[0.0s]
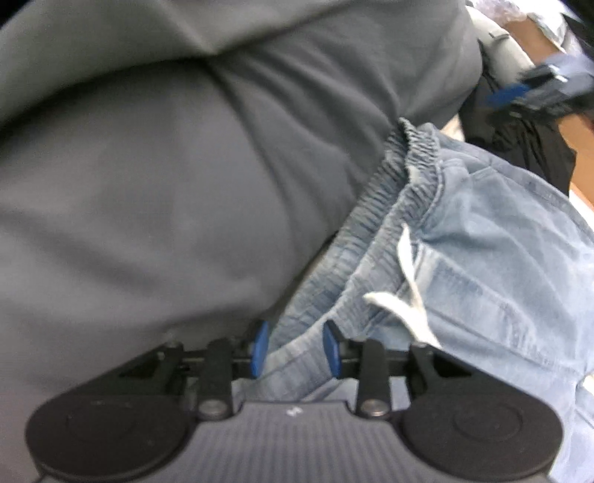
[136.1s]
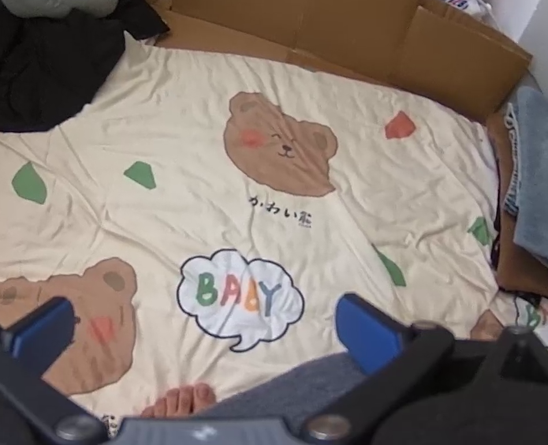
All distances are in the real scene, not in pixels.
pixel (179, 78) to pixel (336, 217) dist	38 cm
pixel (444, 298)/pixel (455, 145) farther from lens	pixel (455, 145)
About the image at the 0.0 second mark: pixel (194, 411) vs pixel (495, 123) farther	pixel (495, 123)
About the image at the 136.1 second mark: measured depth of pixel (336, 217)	64 cm
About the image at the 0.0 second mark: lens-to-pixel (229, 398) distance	6 cm
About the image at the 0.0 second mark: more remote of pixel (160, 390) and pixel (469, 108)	pixel (469, 108)
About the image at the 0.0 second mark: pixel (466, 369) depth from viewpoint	7 cm
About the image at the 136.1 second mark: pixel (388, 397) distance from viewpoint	7 cm
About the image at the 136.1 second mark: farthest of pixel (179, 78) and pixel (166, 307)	pixel (179, 78)
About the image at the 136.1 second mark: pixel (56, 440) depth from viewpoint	5 cm
